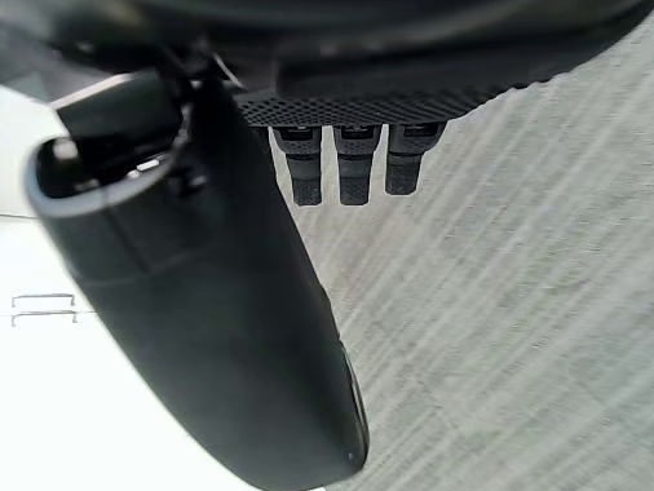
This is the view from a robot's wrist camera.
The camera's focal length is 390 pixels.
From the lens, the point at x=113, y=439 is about 80.8 centimeters away.
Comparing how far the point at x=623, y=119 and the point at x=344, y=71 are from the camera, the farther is the point at x=623, y=119.
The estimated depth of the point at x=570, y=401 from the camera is 59.6 centimeters.
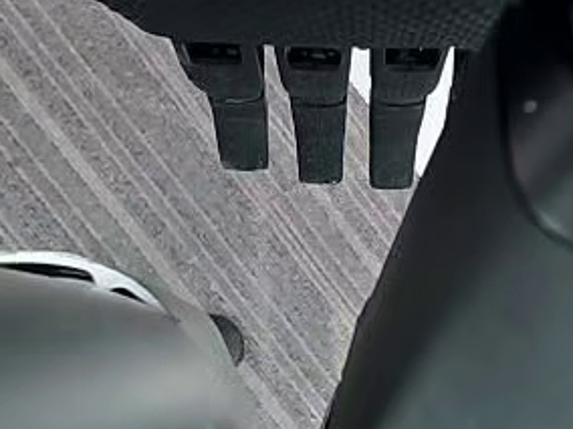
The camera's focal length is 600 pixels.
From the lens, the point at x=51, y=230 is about 59.3 centimeters away.
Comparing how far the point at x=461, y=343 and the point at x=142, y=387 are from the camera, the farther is the point at x=142, y=387.
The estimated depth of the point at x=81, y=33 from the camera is 62.3 centimeters.
